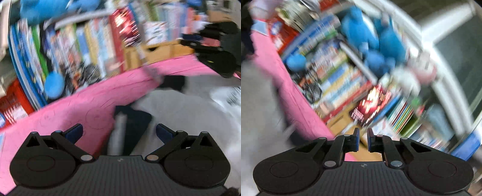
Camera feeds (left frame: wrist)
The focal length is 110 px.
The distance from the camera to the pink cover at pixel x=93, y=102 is 28.1 centimeters.
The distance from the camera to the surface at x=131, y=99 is 27.3 centimeters.
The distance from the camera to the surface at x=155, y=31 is 38.3 centimeters.
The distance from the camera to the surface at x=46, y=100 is 31.0 centimeters.
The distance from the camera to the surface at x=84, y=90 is 32.8 centimeters.
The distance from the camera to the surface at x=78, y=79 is 37.1 centimeters.
